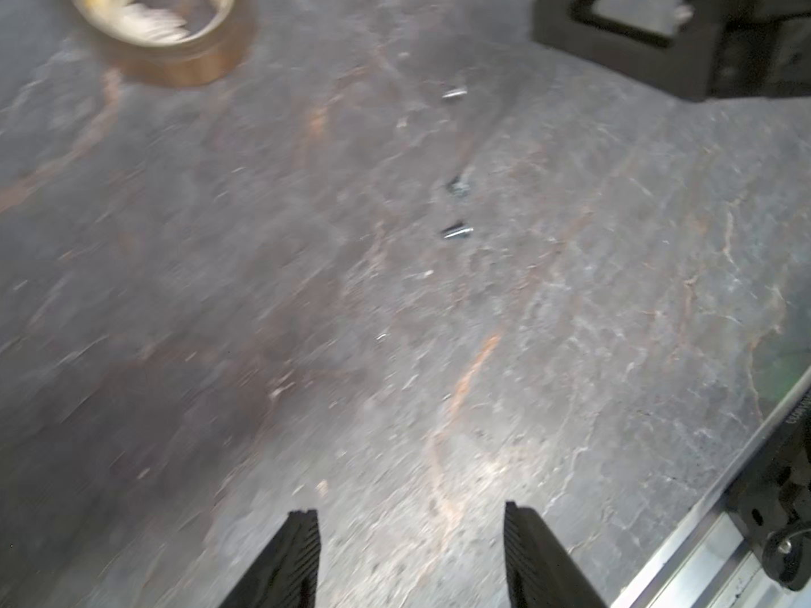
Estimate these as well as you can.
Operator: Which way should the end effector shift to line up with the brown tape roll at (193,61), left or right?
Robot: Left
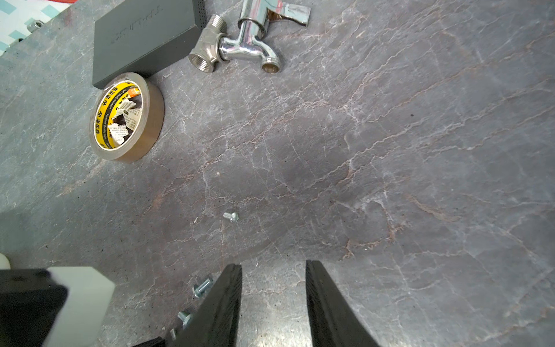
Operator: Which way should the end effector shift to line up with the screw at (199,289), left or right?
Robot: Left
